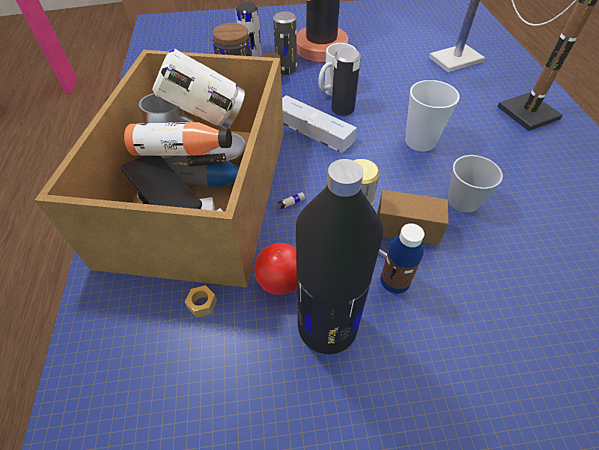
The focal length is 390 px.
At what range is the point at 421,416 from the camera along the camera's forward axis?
503mm

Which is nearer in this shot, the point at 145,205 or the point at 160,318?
the point at 145,205

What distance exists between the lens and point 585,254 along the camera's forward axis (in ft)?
2.14

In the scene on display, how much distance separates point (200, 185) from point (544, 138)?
71.9cm

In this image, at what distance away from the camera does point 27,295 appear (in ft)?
5.41

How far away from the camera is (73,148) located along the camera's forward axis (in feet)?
1.87

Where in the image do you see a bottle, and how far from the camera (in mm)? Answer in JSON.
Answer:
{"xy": [335, 259], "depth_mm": 369}

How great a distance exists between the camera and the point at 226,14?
1201 millimetres

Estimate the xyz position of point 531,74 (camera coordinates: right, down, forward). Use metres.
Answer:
(0.581, -0.375, 0.986)

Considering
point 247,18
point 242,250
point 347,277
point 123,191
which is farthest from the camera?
point 247,18

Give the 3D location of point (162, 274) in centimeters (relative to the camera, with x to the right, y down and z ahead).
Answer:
(-21.7, 7.9, 62.2)

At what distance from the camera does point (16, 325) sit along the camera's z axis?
5.150ft

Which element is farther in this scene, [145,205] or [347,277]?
[145,205]

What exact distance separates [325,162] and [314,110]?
0.13m

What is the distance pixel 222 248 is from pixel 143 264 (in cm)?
15.0

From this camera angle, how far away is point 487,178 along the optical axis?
2.290 ft

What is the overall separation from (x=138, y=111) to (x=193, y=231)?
338 millimetres

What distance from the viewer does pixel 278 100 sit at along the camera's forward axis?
748 mm

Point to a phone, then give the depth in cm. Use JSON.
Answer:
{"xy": [159, 183], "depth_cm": 64.0}
